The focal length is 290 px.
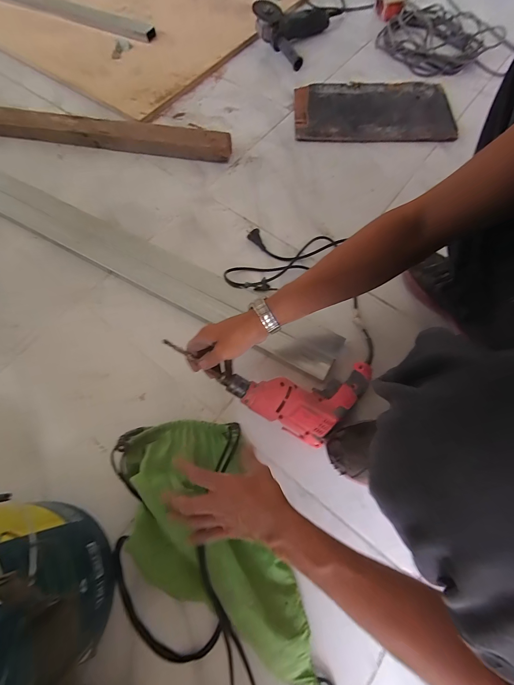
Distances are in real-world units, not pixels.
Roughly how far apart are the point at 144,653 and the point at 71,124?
117.4cm

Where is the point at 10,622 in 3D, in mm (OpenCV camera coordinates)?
(-212, 242, 252)

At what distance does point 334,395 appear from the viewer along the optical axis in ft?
1.72

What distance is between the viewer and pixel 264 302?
44.3 cm

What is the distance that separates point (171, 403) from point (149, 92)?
3.064 ft

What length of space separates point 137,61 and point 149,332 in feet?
3.13

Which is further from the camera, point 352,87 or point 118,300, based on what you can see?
point 352,87

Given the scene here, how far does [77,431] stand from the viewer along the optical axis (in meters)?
0.54

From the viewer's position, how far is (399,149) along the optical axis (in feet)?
2.59

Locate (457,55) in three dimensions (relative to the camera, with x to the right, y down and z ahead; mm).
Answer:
(618, -883, 901)

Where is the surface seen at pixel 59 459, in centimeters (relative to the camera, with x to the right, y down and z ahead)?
(-35.2, 20.8, 52.0)

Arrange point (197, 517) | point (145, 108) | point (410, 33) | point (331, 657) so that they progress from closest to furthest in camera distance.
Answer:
1. point (197, 517)
2. point (331, 657)
3. point (145, 108)
4. point (410, 33)

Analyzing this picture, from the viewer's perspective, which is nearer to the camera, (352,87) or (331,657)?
(331,657)

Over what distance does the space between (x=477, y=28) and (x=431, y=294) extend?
3.420 ft

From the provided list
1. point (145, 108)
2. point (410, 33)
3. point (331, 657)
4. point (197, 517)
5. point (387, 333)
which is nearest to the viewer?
point (197, 517)

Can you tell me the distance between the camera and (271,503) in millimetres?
367

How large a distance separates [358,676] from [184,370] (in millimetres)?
543

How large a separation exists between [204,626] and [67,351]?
53.5 centimetres

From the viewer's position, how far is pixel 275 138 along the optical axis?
83.3 centimetres

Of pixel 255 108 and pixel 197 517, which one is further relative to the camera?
pixel 255 108

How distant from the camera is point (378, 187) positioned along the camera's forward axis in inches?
29.81

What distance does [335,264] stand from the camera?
0.41 m

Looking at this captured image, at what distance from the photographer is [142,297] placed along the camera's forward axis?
0.64m
